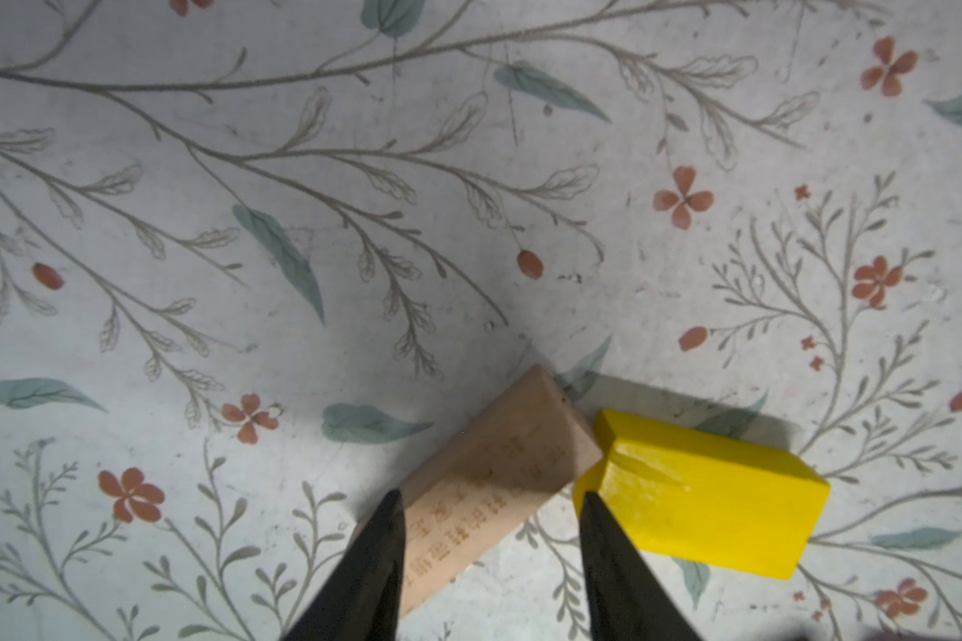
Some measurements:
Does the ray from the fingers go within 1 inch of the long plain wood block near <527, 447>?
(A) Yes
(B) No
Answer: A
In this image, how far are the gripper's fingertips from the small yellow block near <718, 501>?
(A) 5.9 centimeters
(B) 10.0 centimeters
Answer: A
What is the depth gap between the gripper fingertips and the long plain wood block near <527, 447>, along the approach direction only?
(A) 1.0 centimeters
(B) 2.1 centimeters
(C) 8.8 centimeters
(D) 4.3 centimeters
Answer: A
